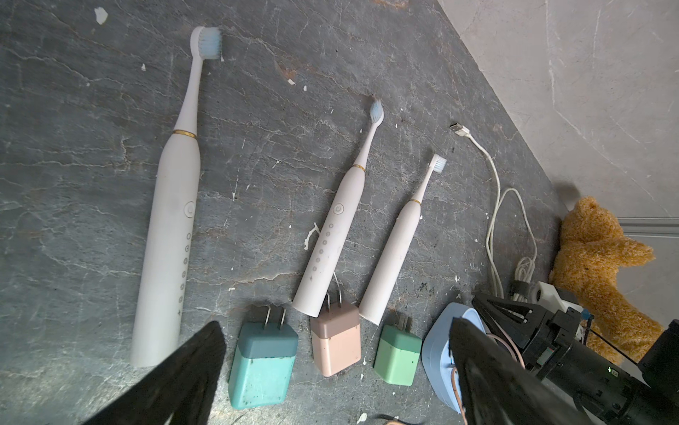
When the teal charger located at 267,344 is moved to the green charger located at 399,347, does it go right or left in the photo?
right
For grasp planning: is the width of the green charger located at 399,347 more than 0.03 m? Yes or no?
yes
